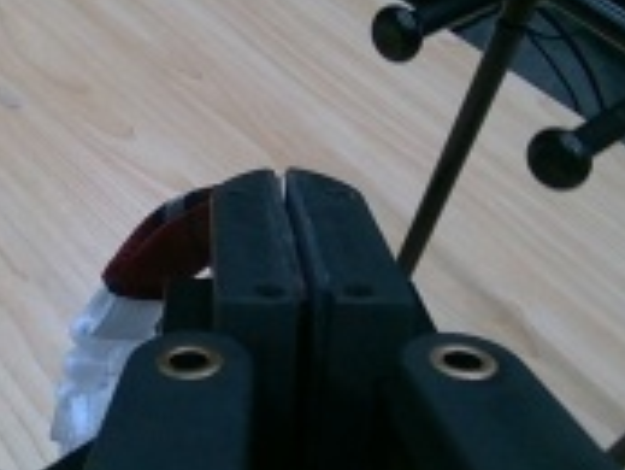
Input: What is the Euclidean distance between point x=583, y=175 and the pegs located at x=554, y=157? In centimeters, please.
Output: 0.7
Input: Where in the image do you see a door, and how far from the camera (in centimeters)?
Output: door not found
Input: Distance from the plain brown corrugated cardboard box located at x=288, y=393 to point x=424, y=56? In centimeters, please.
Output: plain brown corrugated cardboard box not visible
